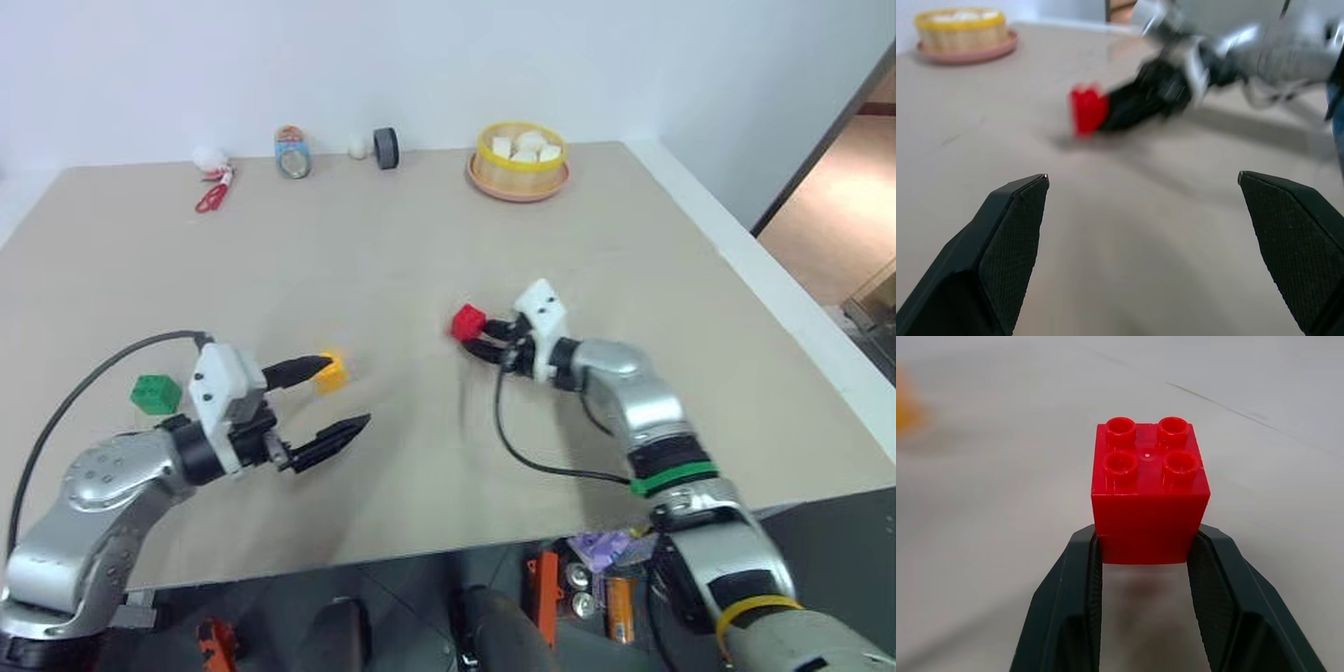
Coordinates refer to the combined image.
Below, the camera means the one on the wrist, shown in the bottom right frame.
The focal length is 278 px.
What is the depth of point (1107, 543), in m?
0.084
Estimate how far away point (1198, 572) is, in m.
0.079
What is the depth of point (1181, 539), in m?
0.083
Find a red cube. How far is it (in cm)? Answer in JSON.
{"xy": [1148, 500], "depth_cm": 7.3}
